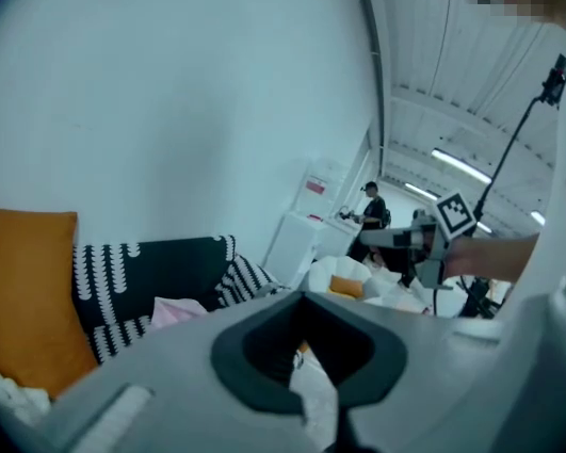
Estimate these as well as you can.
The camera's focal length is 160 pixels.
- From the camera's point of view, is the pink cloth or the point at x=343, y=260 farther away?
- the point at x=343, y=260
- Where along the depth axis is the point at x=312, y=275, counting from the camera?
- 1.65 meters
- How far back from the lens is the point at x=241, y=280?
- 0.87 meters
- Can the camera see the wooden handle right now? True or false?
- false
